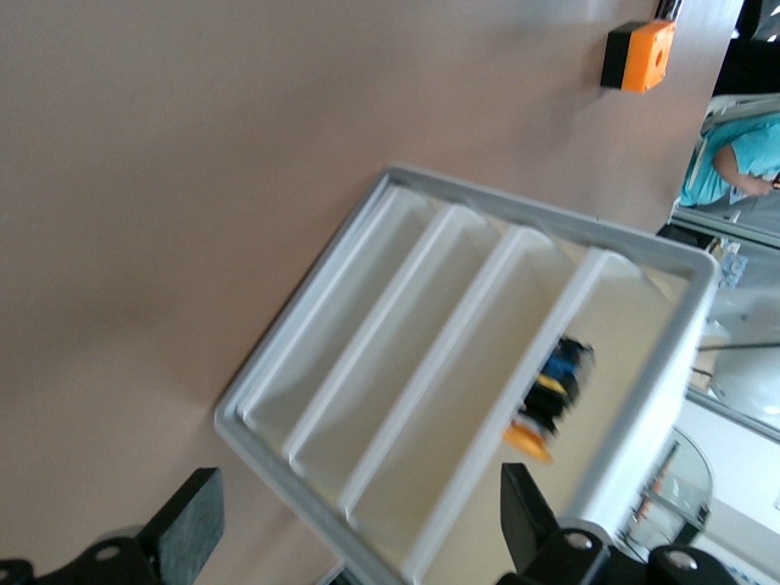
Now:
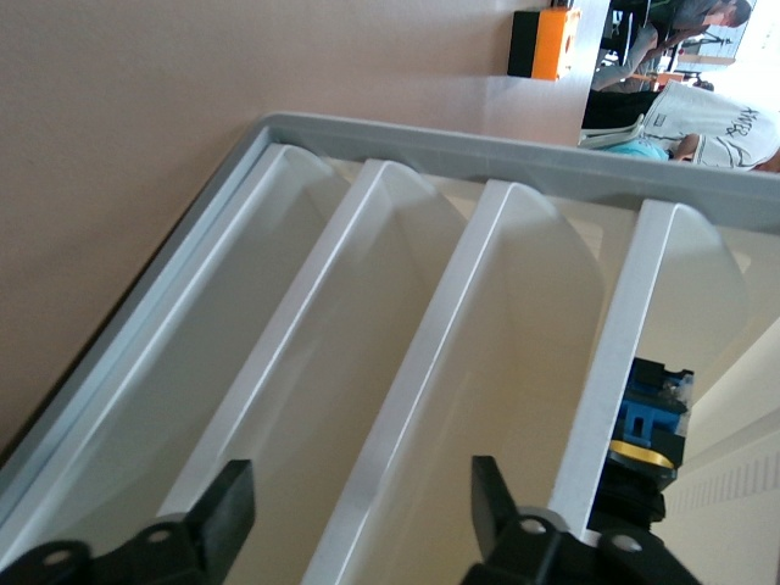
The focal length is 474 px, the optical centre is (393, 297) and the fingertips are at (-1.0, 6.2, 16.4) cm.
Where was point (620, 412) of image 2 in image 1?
[548, 361]
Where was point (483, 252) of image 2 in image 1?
[500, 269]
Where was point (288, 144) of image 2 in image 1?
[400, 184]
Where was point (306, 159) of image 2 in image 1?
[410, 195]
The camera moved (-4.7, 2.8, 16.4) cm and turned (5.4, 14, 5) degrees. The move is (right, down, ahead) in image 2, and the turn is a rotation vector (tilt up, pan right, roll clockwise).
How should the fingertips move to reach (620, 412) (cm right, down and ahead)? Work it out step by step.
Match in image 1: (548, 361)
Lens distortion: small
With the camera's turn undone = (548, 361) rotated by (-5.4, -14, -5) degrees = (435, 395)
Disparity in x = 435 - 620 = -185 px
Pixels from centre = 435 - 393 = 42 px
Depth = (focal length × move right - pixels from centre × move ahead) / disparity = (474 × (-4.7) - 42 × 16.4) / (-185) = (-2227.8 - 688.8) / (-185) = -2916.6 / (-185) = 15.8 cm
Right of the camera = (x - centre x) × depth / focal length = (620 - 393) × 15.8 / 474 = 7.6 cm
Down from the camera = (y - centre y) × depth / focal length = (412 - 297) × 15.8 / 474 = 3.8 cm
From the fingertips = (right, down, depth) - fingertips = (7.6, 3.8, 15.8) - (-1.0, 6.2, 16.4) = (8.6, -2.4, -0.6) cm
Between the fingers? no
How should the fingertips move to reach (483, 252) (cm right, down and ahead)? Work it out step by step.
Match in image 1: (500, 269)
Lens distortion: small
With the camera's turn undone = (500, 269) rotated by (-5.4, -14, -5) degrees = (382, 310)
Disparity in x = 382 - 483 = -101 px
Pixels from centre = 382 - 393 = -11 px
Depth = (focal length × move right - pixels from centre × move ahead) / disparity = (474 × (-4.7) - (-11) × 16.4) / (-101) = (-2227.8 - (-180.4)) / (-101) = -2047.4 / (-101) = 20.3 cm
Right of the camera = (x - centre x) × depth / focal length = (483 - 393) × 20.3 / 474 = 3.9 cm
Down from the camera = (y - centre y) × depth / focal length = (252 - 297) × 20.3 / 474 = -1.9 cm
From the fingertips = (right, down, depth) - fingertips = (3.9, -1.9, 20.3) - (-1.0, 6.2, 16.4) = (4.9, -8.1, 3.9) cm
Between the fingers? no
